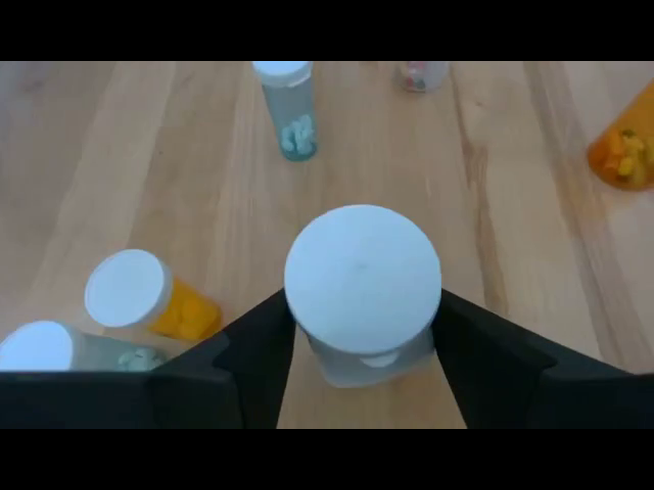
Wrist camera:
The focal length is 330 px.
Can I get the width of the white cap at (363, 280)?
Best guess: 3.8 cm.
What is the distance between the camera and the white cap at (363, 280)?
Maybe 8.1 cm.
